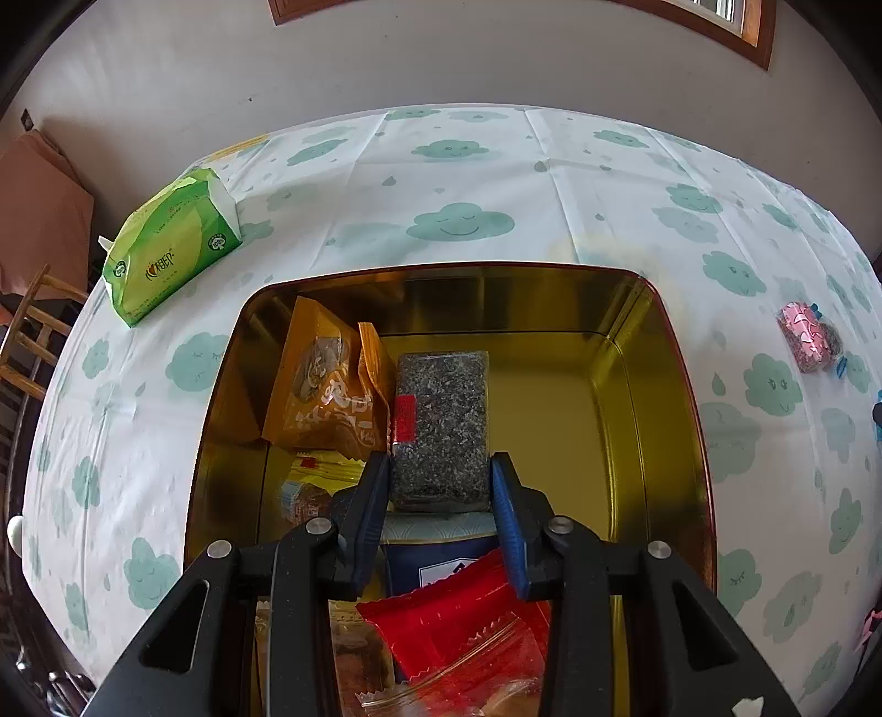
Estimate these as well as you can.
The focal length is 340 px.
Relative to the green tissue pack, is the black speckled snack bar farther from or closer to the camera? -> closer
In the frame, which way do you look from the red snack bag seen at (427, 626) to find the green tissue pack: down or up? -> up
To reach the black speckled snack bar in this image, which way should the red snack bag seen at (427, 626) go vertically? -> up
If the robot picked up the green tissue pack, which horizontal direction would it need to carry it to reach the black speckled snack bar? -> right
